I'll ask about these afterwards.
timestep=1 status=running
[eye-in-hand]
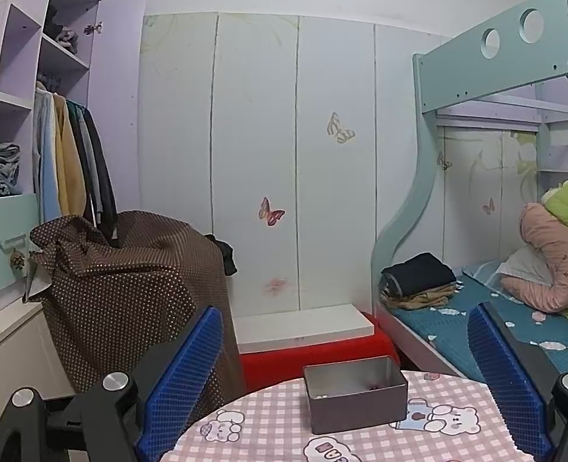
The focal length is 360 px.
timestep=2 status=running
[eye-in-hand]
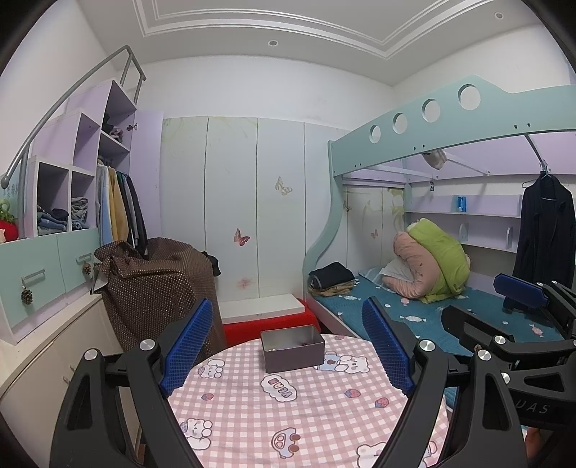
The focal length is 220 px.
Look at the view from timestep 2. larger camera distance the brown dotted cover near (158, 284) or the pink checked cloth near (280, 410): The brown dotted cover.
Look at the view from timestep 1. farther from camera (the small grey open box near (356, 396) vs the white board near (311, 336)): The white board.
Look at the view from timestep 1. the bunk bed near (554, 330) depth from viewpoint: 3.7 feet.
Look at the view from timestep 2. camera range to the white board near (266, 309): 5.1 feet.
